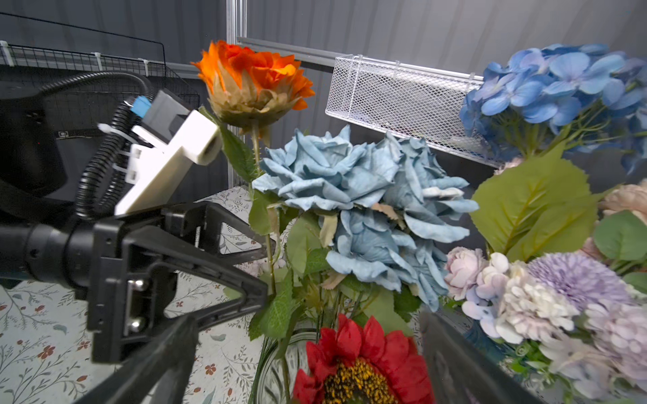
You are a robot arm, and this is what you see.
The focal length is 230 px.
* **distance camera to pixel (391, 17):** 48 centimetres
* **distance camera to pixel (251, 31):** 71 centimetres
* **distance camera to pixel (83, 41):** 47 centimetres
* **distance camera to pixel (330, 27):** 56 centimetres
